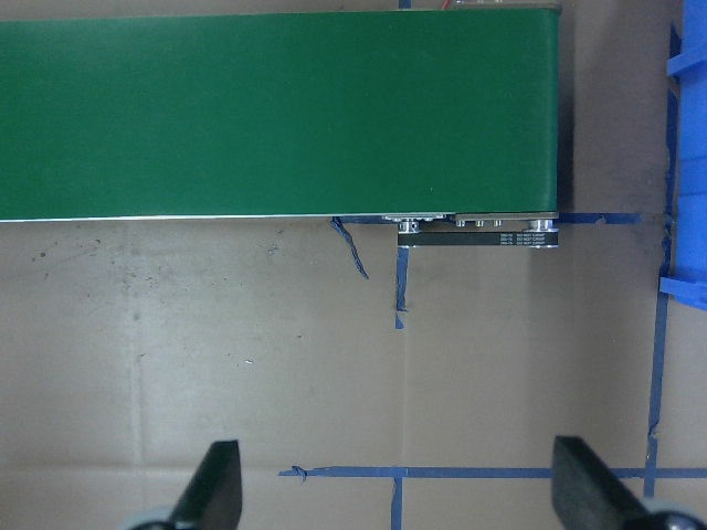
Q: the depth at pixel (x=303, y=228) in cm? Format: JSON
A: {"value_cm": 46.4}
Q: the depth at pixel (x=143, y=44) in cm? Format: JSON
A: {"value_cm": 38.4}
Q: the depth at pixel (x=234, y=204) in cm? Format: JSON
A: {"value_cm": 39.1}
